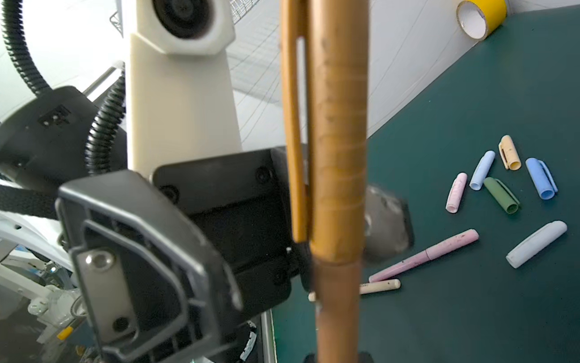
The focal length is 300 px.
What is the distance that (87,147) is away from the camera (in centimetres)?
17.9

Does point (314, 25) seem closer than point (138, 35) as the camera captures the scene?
Yes

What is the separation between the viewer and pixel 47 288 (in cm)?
119.5

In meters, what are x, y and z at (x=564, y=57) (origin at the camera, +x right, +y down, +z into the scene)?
(0.413, -0.176, 0.402)

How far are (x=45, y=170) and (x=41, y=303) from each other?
1.29 metres

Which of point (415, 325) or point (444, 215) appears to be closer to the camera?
point (415, 325)

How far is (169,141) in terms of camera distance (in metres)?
0.13

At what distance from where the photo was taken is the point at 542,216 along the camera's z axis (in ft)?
0.88

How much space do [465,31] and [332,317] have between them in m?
0.78

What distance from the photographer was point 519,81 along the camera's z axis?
439 millimetres

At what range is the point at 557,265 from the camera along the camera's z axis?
22.9 cm

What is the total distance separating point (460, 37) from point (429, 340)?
66.1cm

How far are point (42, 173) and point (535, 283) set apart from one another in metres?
0.36

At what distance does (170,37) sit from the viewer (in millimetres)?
125

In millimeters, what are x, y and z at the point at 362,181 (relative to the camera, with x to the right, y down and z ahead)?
(16, 0, 62)

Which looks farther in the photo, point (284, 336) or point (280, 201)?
point (284, 336)

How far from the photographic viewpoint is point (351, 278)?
0.07m
